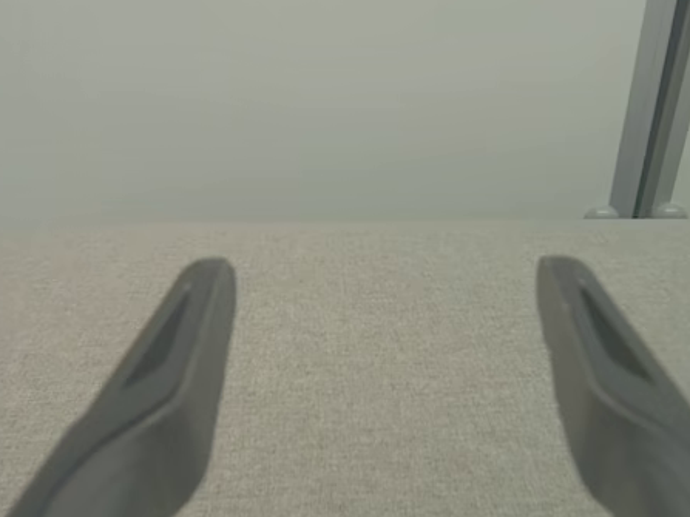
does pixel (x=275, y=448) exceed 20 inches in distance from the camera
No
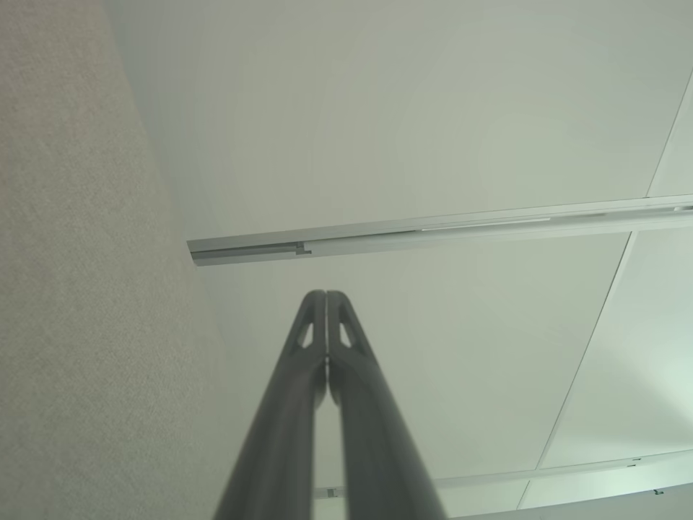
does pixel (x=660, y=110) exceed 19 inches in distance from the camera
Yes
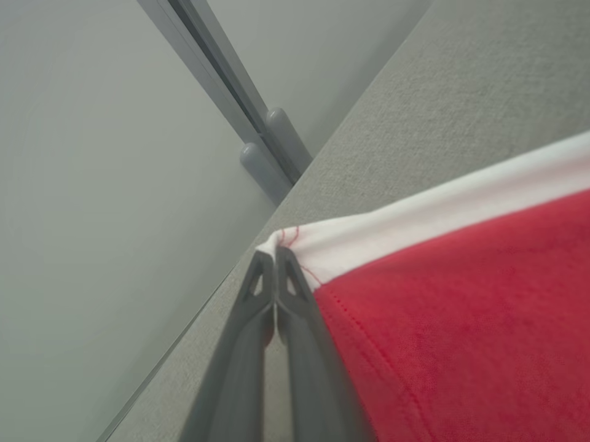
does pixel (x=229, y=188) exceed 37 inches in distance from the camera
No
